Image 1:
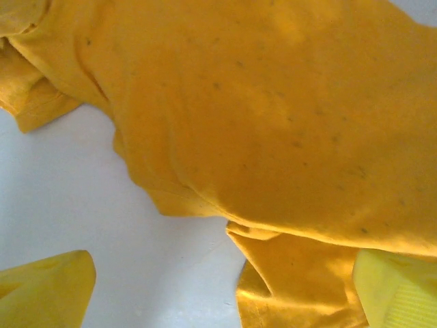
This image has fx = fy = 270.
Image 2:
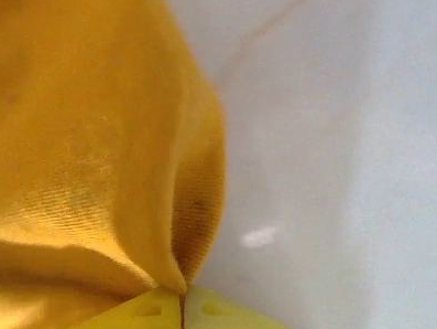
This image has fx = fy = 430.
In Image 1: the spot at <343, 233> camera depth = 14.6cm.
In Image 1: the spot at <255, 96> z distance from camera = 15.8cm.
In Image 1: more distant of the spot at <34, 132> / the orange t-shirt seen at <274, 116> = The spot at <34, 132>.
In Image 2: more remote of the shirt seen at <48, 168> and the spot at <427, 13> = The spot at <427, 13>.
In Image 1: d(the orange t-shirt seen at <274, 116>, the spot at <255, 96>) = 1.6cm.
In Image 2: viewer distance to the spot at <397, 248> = 15.5cm.
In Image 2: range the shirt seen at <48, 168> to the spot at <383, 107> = 10.2cm.
